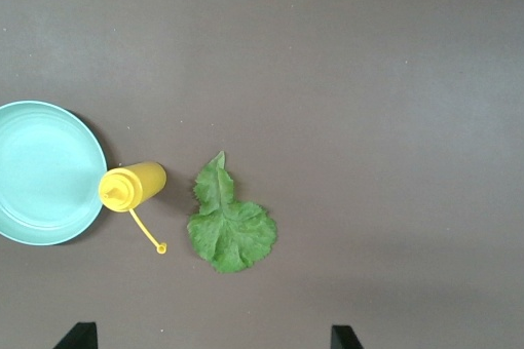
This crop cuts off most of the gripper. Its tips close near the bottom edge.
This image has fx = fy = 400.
> Please say if the yellow squeeze bottle is on the left or right of the tool.
Left.
> What's the depth of the green lettuce leaf in this frame, in centimetres?
56.2cm.
> Teleop check — nudging the hand 16cm forward, would it still be short of the yellow squeeze bottle? Reply YES or NO.
YES.
